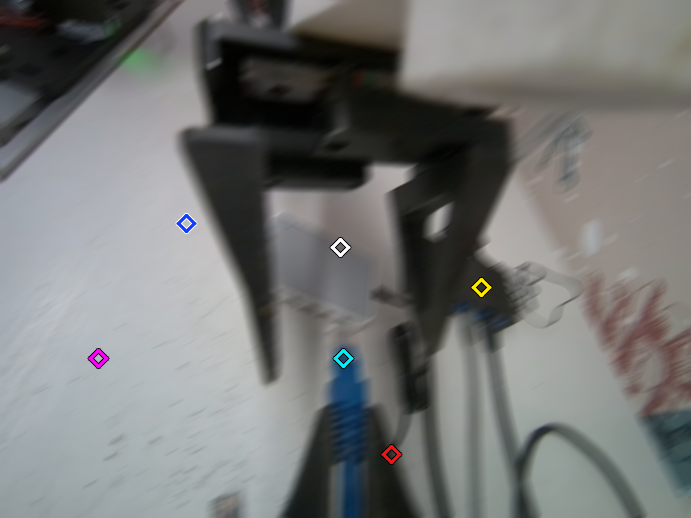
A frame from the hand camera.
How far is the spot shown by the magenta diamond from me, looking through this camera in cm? 16.5 centimeters
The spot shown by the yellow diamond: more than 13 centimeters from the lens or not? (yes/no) yes
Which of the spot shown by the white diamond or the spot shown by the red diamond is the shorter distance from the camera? the spot shown by the red diamond
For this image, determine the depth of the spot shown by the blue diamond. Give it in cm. 23.1 centimeters
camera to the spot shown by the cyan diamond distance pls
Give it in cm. 10.9 centimeters
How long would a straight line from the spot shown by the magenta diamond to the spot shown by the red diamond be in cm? 17.6 centimeters
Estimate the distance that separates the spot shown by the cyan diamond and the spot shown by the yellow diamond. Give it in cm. 26.5 centimeters
